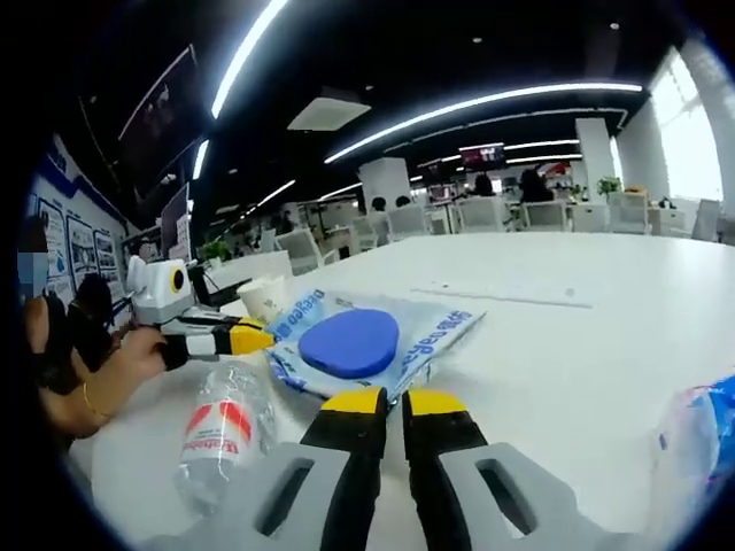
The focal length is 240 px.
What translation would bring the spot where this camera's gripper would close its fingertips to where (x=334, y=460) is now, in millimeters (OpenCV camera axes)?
(-26, -5, -75)

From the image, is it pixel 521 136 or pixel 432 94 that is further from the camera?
pixel 521 136

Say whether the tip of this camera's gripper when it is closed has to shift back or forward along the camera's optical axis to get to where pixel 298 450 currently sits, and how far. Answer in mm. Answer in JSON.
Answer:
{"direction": "back", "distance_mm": 72}

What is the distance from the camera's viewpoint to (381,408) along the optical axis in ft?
0.284

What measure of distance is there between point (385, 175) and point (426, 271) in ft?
14.448

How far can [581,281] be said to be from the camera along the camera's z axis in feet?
1.008

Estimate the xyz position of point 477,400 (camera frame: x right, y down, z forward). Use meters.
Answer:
(0.070, 0.092, 0.160)

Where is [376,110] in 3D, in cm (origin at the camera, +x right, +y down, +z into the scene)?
(-15.8, -279.8, 335.2)

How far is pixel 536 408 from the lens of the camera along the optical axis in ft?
0.435

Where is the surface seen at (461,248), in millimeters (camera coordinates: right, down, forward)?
(238, -96, 740)

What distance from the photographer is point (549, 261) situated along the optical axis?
1.458 feet

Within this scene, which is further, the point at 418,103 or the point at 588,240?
the point at 418,103

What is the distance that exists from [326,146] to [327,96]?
2028mm

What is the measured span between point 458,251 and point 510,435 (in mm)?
628

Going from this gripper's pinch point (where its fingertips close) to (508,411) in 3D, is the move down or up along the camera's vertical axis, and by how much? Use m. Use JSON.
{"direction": "down", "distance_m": 0.039}

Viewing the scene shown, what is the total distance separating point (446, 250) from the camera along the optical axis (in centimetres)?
74.1

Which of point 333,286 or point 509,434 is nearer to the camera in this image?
point 509,434

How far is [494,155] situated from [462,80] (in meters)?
1.326

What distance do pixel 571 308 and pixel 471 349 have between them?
0.518 ft

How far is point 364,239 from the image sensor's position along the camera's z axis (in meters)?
3.503

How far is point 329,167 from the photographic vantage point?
15.726 ft

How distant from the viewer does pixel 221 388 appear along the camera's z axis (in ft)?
0.415

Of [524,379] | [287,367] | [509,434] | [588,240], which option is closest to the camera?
[509,434]

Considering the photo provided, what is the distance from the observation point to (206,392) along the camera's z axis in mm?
121

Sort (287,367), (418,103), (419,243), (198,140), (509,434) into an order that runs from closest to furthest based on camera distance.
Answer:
(509,434), (287,367), (419,243), (198,140), (418,103)

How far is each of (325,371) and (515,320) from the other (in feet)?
0.710

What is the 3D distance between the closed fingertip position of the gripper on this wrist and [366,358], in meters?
0.063
